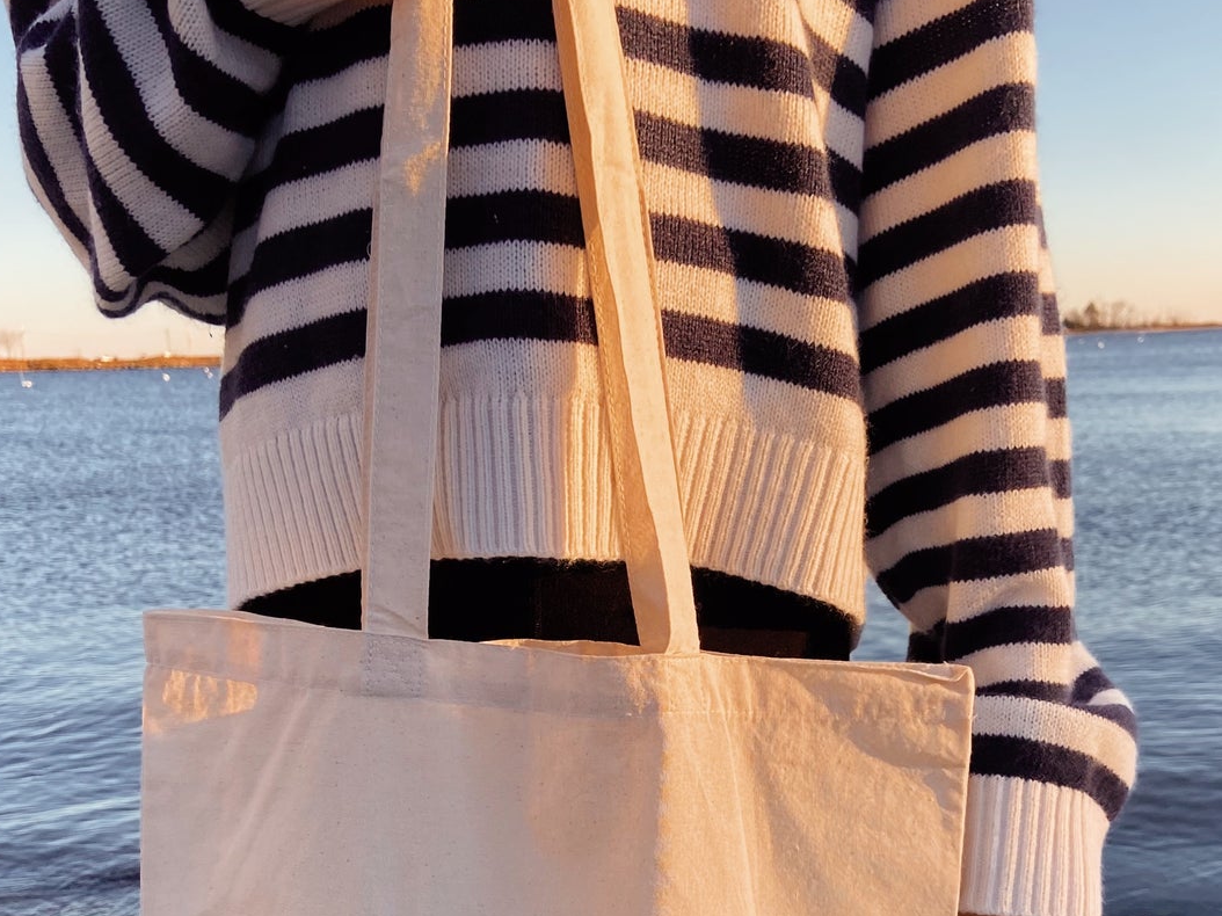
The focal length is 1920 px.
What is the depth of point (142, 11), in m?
0.919
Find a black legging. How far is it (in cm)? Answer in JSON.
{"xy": [586, 608], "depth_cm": 97.1}
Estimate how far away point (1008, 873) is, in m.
0.978
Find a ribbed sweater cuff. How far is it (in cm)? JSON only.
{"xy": [1033, 853], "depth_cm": 98.0}
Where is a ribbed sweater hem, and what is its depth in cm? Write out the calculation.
Pixel: (547, 499)
Endpoints: (227, 487), (862, 504)
Span in pixels = √((862 - 227)² + (504 - 487)²) = 635 px
True span ≈ 31.7 cm
Distance = focal length × true span / span in pixels = 1920 × 31.7 / 635 = 95.8 cm
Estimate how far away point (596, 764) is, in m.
0.875
